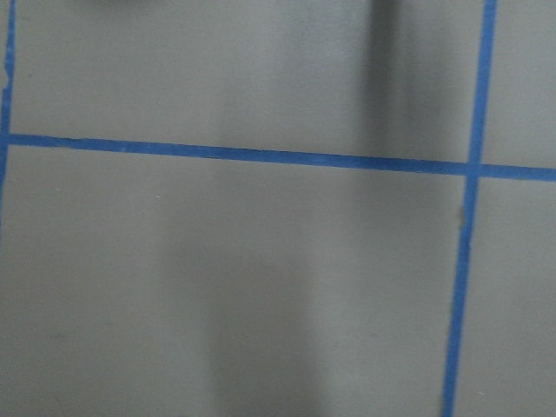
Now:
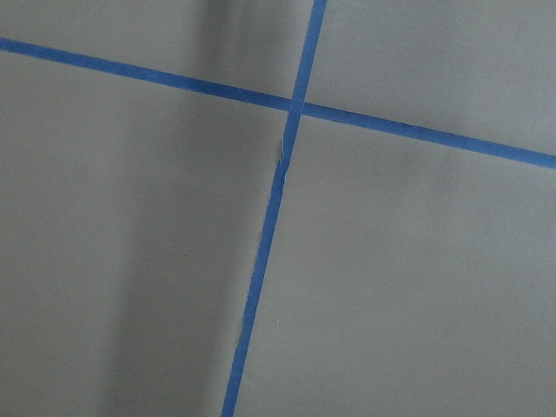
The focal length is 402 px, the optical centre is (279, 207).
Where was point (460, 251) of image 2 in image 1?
out of view
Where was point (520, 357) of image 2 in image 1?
out of view
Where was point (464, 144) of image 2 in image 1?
out of view
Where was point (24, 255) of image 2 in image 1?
[153, 332]
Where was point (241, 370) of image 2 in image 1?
out of view
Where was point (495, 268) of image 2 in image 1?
out of view
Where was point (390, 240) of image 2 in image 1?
[516, 287]
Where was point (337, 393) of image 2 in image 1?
out of view
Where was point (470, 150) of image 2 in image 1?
out of view
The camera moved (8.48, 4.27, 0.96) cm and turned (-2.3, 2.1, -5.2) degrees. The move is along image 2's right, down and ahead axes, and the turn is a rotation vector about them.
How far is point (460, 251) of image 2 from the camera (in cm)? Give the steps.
Same point in image 1: out of view, so can't triangulate
Estimated depth ≈ 32.7 cm
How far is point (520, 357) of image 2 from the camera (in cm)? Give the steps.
Same point in image 1: out of view, so can't triangulate
Estimated depth ≈ 33.0 cm
